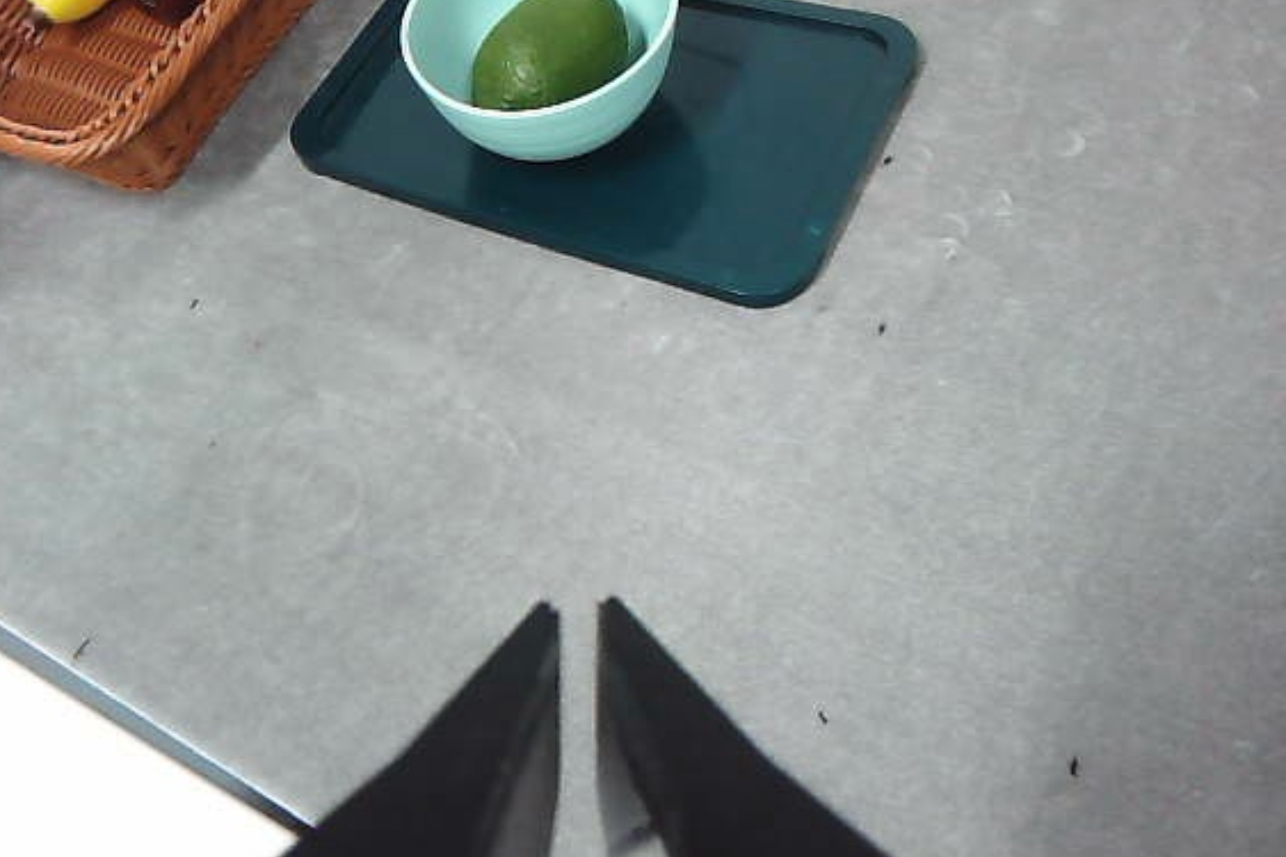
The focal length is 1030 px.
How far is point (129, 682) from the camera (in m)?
0.381
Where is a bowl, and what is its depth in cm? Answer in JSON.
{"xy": [439, 69], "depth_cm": 45.1}
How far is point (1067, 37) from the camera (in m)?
0.460
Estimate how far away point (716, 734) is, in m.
0.089
